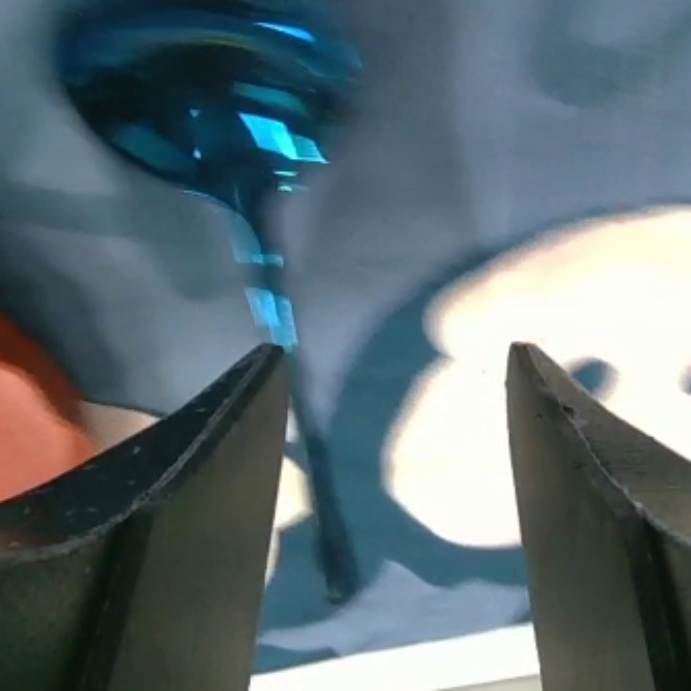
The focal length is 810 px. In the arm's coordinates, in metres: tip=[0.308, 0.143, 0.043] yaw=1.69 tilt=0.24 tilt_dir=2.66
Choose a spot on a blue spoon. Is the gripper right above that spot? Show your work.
Blue spoon: at (212, 75)
Spot straight below the gripper: (383, 289)
Gap right in the image ≈ -0.027 m
Gap up in the image ≈ 0.051 m
Image right, in the arm's axes = (cos(yaw), sin(yaw)) = (cos(1.69), sin(1.69)) = (-0.119, 0.993)
Image up, in the arm's axes = (-sin(yaw), cos(yaw)) = (-0.993, -0.119)
Move = gap right × image right + gap up × image up = -0.027 × (-0.119, 0.993) + 0.051 × (-0.993, -0.119) = (-0.047, -0.033) m
Target = tip + move = (0.308, 0.143) + (-0.047, -0.033) = (0.261, 0.110) m
Length of the move = √((-0.047)² + (-0.033)²) = 0.057 m
Lined up (within 0.02 m)? 0.057 ≥ 0.02, so no
